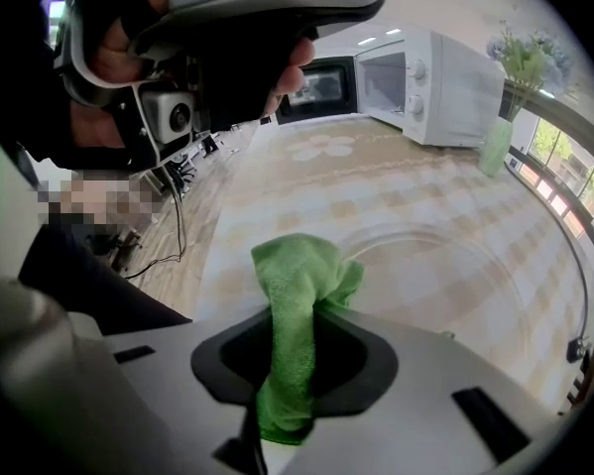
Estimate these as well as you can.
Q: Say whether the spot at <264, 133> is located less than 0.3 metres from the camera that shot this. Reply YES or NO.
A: NO
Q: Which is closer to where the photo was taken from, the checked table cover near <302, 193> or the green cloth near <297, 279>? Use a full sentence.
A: Of the checked table cover near <302, 193> and the green cloth near <297, 279>, the shallower in depth is the green cloth.
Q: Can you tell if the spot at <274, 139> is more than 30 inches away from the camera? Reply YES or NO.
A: NO
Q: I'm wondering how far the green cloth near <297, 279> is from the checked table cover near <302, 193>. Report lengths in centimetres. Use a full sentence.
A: The straight-line distance between the checked table cover near <302, 193> and the green cloth near <297, 279> is 16.1 centimetres.
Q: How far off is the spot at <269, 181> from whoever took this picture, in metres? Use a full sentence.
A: The range from the camera to the spot at <269, 181> is 0.275 metres.
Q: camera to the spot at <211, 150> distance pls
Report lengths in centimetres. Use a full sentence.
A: Looking through the camera, the spot at <211, 150> is about 350.8 centimetres away.
